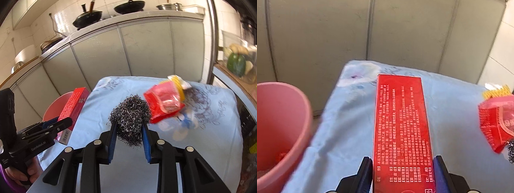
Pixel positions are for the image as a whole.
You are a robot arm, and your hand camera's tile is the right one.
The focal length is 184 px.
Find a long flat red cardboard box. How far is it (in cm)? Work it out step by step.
Pixel: (403, 149)
Edge pixels: (372, 157), (432, 157)
Apparent size = 432 - 372 = 60 px
Physical size ≈ 4.0 cm
Depth = focal length · physical size / apparent size = 184 · 4.0 / 60 = 12.3 cm
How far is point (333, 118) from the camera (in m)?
0.242
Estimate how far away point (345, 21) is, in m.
0.599
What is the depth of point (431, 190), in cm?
10.9
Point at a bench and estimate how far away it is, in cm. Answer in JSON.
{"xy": [333, 122], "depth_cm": 23.7}
